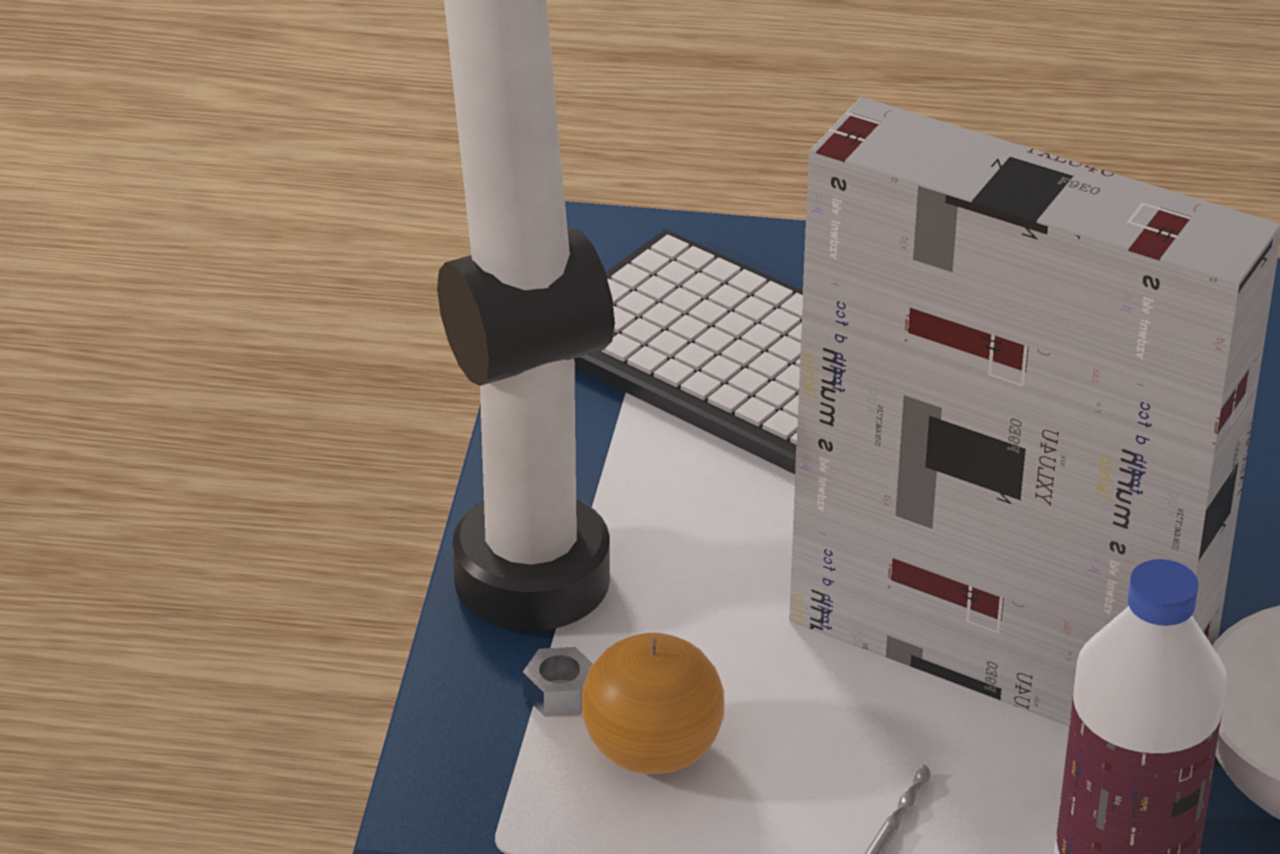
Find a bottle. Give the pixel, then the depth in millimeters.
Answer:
[1143,725], 1423 millimeters

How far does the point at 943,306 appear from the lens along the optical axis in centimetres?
148.9

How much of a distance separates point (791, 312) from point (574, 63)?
4.787ft

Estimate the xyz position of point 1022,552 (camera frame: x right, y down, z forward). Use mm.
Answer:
(186, 61, 1550)

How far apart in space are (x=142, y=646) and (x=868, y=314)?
1200 millimetres

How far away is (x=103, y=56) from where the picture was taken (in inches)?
128.82

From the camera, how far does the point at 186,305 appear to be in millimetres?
2937

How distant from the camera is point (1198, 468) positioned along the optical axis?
1.465m

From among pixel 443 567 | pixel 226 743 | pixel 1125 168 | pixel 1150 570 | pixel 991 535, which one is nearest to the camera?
pixel 1150 570

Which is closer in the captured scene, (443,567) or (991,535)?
(991,535)

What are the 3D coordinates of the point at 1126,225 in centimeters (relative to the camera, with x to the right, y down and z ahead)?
(21.8, -9.0, 143.1)

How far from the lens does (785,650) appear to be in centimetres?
164.4

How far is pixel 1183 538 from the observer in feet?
4.898

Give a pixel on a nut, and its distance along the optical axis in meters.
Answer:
[553,670], 1.621 meters

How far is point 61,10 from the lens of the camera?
10.966 ft

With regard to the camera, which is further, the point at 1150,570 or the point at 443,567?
the point at 443,567

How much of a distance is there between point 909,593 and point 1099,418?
0.564ft

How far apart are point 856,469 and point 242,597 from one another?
114.0 cm

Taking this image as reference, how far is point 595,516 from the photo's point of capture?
167.3 cm
